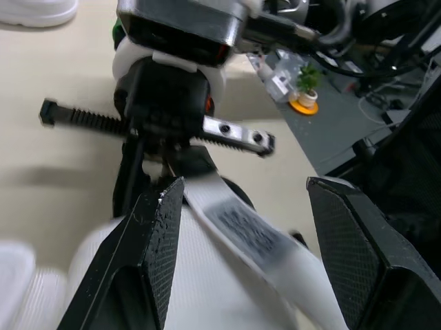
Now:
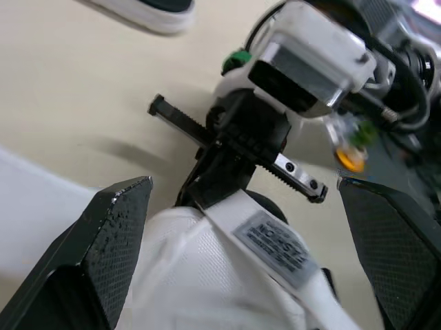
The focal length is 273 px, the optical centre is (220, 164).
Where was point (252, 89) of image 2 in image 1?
[150, 55]
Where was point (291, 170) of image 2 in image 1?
[228, 131]
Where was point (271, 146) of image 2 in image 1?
[193, 112]
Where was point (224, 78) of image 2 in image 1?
[116, 53]
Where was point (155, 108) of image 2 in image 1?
[50, 117]
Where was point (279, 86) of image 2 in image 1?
[169, 38]
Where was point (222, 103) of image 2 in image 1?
[124, 84]
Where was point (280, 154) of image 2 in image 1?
[207, 118]
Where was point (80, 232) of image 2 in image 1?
on the gripper
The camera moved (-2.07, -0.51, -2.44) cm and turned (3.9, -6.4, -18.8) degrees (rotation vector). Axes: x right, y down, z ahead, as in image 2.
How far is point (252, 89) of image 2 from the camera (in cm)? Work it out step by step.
Same point in image 1: (150, 55)
Lens distortion: small
With the camera's turn undone = (150, 55) rotated by (-3.9, 6.4, 18.8) degrees = (217, 66)
Parallax in x = 217 - 252 = -35 px
Pixels from centre = 217 - 220 = -3 px
Depth = (focal length * move right - pixels from centre * move ahead) / parallax = (273 * (-2.07) - (-3) * (-2.44)) / (-35) = (-565.11 - 7.32) / (-35) = -572.43 / (-35) = 16.4 cm
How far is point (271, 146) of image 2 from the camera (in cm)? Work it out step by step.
Same point in image 1: (193, 112)
Lens distortion: small
With the camera's turn undone = (193, 112) rotated by (-3.9, 6.4, 18.8) degrees = (238, 130)
Parallax in x = 238 - 271 = -33 px
Pixels from centre = 238 - 220 = 18 px
Depth = (focal length * move right - pixels from centre * move ahead) / parallax = (273 * (-2.07) - 18 * (-2.44)) / (-33) = (-565.11 - (-43.92)) / (-33) = -521.19 / (-33) = 15.8 cm
